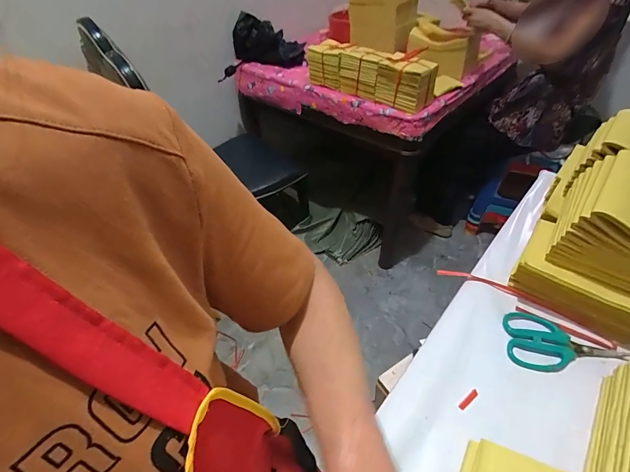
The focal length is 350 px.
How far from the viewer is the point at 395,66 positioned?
122.4cm

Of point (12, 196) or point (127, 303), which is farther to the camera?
point (127, 303)

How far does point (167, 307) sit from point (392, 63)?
1269 mm

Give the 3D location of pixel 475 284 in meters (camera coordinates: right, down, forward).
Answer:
(0.260, 0.078, 0.563)

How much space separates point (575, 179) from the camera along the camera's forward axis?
1.881ft

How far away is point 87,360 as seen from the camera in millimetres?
144

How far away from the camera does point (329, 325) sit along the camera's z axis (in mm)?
309

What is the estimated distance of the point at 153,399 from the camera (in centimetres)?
16.3

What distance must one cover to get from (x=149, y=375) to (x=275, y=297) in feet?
0.404

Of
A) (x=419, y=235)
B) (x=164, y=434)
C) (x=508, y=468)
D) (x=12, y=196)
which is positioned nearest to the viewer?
(x=12, y=196)

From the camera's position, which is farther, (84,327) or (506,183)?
(506,183)

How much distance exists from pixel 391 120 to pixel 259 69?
77.8cm

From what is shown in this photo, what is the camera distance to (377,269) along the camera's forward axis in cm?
181.0

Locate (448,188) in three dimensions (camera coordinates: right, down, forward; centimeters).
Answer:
(78.8, -28.3, 205.2)

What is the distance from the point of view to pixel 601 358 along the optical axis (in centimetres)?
46.7

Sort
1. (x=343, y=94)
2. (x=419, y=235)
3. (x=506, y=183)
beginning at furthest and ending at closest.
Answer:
(x=419, y=235) → (x=506, y=183) → (x=343, y=94)

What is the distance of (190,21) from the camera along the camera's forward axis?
1639mm

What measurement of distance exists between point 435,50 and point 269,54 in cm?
75.8

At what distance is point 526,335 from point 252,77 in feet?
5.230

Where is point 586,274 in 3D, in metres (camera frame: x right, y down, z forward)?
(0.373, 0.053, 0.477)

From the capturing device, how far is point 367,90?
4.274ft

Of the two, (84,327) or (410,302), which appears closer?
(84,327)

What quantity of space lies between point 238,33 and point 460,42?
980mm
